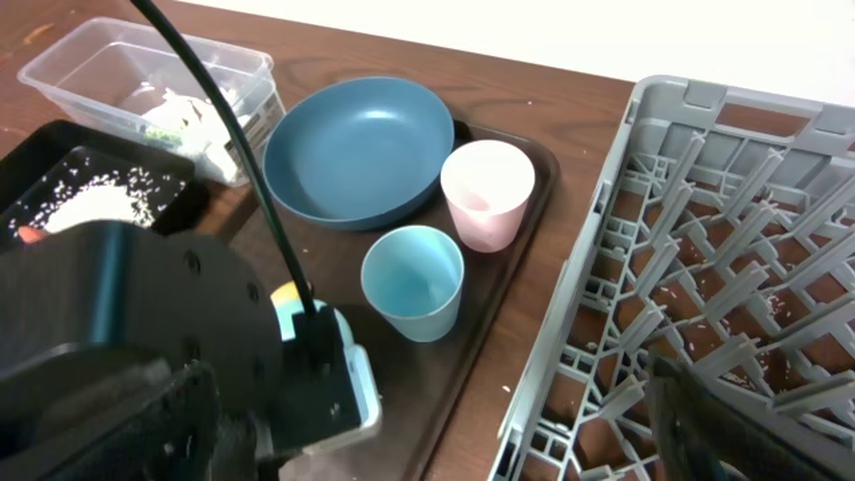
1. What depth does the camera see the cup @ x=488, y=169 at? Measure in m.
0.380
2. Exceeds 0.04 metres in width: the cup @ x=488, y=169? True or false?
True
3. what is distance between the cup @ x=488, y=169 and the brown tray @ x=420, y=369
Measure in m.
0.181
